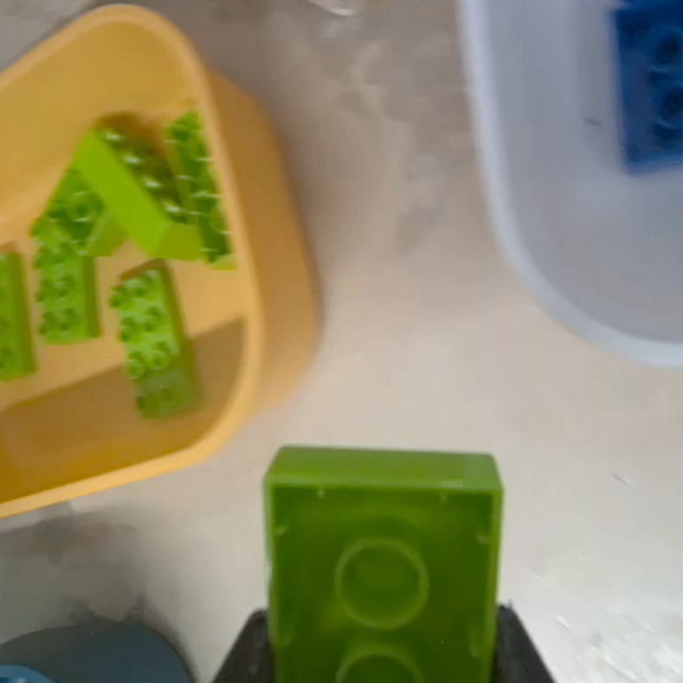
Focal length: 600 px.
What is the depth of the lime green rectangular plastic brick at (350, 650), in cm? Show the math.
Real span ≈ 2.9 cm
Endpoints: (273, 650), (492, 650)
Span in pixels = 492 - 273 = 219 px
Depth = focal length * real span / span in pixels = 600 * 2.9 / 219 = 7.9 cm
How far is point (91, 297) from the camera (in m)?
0.318
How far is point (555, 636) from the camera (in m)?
0.233
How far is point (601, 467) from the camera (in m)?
0.225
